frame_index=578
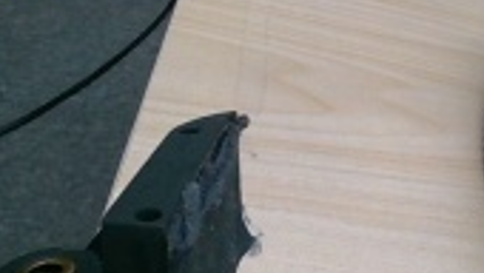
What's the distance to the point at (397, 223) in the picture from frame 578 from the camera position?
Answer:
17.7 cm.
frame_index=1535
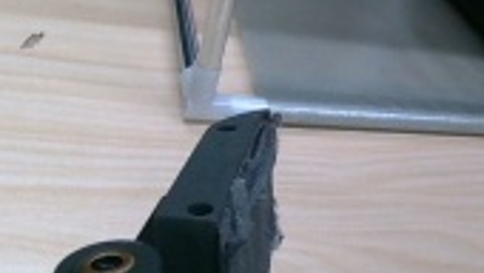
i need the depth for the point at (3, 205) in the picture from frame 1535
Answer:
22.6 cm.
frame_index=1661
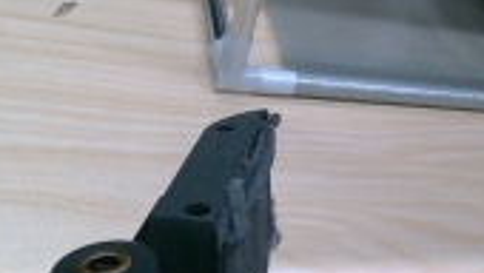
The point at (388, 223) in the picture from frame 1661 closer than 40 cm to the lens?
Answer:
Yes.
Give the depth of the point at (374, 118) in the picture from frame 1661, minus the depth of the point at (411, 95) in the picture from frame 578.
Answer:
5.9 cm.
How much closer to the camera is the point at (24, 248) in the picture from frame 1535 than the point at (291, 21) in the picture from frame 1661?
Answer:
10.6 cm.
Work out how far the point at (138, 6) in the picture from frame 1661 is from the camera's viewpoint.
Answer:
31.1 cm.
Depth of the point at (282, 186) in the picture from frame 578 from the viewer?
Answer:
18.2 cm.
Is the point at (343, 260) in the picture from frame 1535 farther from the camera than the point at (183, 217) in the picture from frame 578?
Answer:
Yes.
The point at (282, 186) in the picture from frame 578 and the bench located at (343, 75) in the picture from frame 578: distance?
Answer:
6.2 cm.
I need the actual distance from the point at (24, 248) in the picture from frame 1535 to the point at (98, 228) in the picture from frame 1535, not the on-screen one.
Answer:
2.4 cm.
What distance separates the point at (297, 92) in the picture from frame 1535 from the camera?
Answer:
30.1 cm.
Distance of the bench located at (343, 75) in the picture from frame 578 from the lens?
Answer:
22.5 cm.
